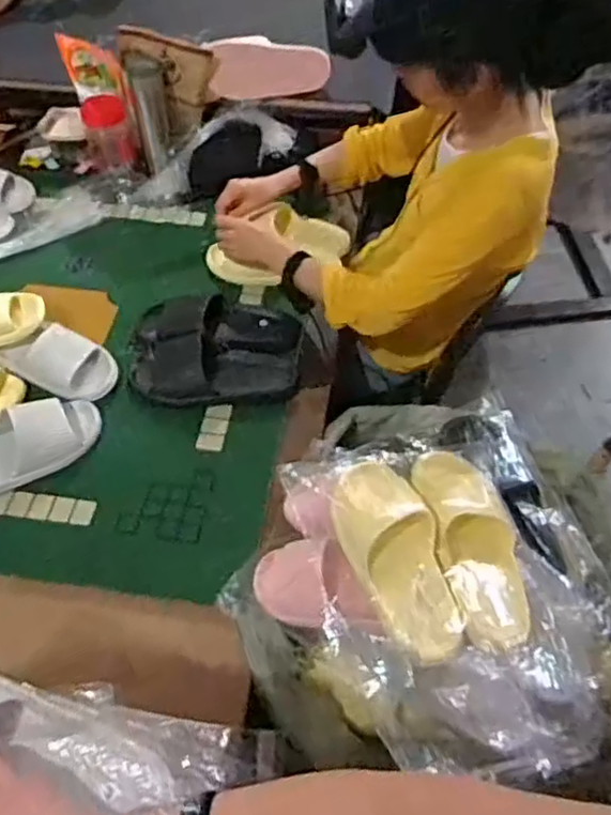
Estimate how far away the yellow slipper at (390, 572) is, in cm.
80.8
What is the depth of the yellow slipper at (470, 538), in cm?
83.0
